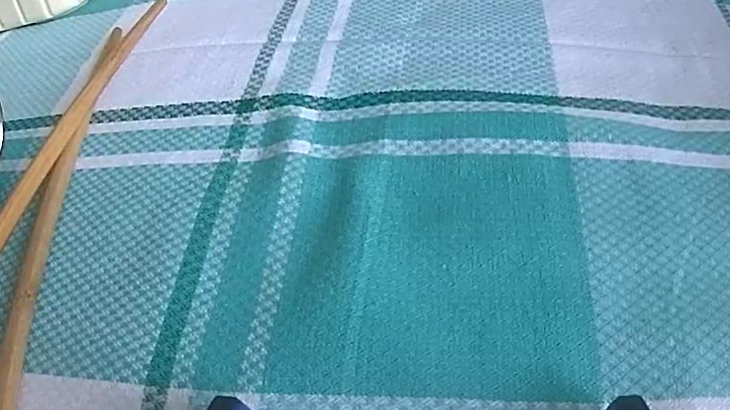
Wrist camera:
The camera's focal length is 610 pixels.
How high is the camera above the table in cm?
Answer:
11.7 centimeters
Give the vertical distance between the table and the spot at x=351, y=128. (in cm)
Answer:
0.0 centimeters
